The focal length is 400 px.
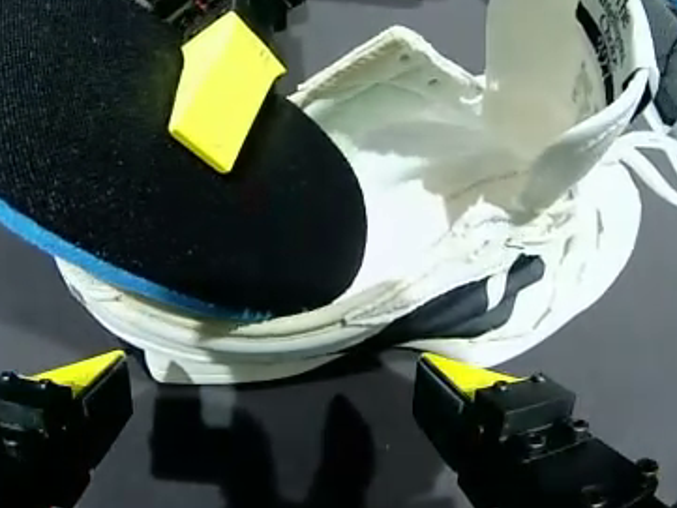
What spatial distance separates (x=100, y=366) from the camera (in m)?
0.091

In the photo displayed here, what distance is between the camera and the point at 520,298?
156 millimetres

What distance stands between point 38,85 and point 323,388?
166 millimetres

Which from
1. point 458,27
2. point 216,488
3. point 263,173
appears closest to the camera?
point 263,173

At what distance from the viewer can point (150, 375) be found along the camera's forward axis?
0.168 meters

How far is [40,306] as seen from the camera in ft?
0.548

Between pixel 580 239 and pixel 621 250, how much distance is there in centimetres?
4.6

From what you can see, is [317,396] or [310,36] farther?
[310,36]

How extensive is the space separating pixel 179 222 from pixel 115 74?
0.123 feet

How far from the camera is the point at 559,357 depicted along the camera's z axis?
205 millimetres

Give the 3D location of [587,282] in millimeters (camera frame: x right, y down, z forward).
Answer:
(126, 17, 171)

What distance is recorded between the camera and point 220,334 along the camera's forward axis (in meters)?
0.106

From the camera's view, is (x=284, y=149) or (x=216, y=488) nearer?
(x=284, y=149)

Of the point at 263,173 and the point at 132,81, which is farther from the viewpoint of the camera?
the point at 263,173

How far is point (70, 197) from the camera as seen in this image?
5.5cm

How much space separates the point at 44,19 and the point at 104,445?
0.104 metres

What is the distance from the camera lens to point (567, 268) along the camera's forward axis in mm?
161

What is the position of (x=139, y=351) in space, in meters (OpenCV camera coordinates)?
(-0.094, 0.049, 0.170)

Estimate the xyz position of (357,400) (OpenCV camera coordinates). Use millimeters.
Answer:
(10, 70, 181)

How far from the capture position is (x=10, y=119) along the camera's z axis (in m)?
0.046

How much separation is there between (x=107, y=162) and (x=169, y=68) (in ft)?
0.128

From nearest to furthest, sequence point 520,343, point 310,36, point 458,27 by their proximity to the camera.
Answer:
point 520,343 < point 310,36 < point 458,27

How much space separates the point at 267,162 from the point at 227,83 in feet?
0.087
